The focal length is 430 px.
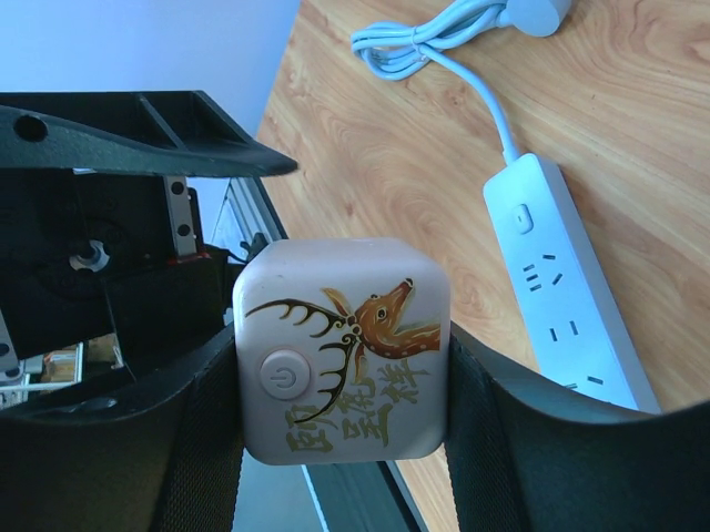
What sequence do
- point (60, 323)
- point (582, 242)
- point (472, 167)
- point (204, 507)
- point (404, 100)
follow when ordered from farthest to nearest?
point (404, 100) → point (472, 167) → point (582, 242) → point (60, 323) → point (204, 507)

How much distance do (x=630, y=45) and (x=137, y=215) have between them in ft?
0.919

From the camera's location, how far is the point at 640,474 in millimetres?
44

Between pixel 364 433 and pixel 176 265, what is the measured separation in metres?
0.127

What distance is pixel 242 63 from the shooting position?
707 millimetres

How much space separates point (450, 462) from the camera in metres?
0.113

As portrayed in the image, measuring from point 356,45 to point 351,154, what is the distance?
11.4 cm

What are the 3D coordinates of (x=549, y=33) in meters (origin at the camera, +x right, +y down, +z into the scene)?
(0.130, -0.150, 0.276)

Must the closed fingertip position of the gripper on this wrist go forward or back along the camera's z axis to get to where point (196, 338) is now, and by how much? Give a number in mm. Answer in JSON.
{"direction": "forward", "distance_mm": 64}

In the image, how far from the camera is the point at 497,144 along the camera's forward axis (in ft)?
1.032

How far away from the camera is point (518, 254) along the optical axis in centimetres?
26.1

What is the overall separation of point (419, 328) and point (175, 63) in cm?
71.5

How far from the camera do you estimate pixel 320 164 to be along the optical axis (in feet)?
1.780

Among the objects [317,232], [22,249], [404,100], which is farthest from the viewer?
[317,232]

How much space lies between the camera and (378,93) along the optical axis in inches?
17.54

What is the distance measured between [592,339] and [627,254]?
5.4cm

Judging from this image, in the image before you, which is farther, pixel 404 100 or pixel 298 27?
pixel 298 27

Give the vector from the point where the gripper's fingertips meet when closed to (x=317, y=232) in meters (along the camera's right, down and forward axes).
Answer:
(-0.039, -0.059, 0.382)

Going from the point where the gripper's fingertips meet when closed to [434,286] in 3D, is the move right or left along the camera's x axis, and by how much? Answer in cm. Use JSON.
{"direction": "right", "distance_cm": 2.2}

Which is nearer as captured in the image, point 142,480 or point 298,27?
point 142,480

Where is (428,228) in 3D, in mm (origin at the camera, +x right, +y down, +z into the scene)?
(67, -30, 368)

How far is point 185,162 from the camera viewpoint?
0.129 meters

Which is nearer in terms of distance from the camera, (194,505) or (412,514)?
(194,505)

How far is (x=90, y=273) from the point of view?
0.611 ft

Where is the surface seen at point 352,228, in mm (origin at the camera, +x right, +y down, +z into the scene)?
(2, -38, 468)

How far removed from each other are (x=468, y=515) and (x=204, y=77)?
2.468 feet

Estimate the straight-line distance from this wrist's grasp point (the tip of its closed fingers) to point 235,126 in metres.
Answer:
0.081
